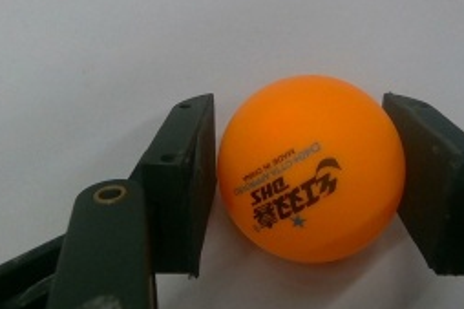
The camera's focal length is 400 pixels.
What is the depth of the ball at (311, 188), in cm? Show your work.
Real span ~ 3.6 cm
Endpoints: (311, 75), (311, 262)
Span in pixels = 262 - 75 = 187 px
Distance from the camera = focal length * real span / span in pixels = 400 * 3.6 / 187 = 7.7 cm
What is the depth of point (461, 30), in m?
0.133
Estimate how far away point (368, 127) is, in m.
0.067
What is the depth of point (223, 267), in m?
0.097
